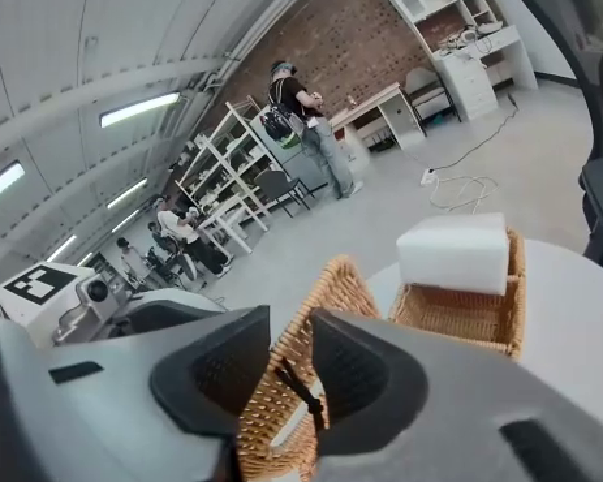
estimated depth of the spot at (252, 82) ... 2.69 metres
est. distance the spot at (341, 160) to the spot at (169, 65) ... 2.76 metres
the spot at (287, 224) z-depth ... 2.95 metres
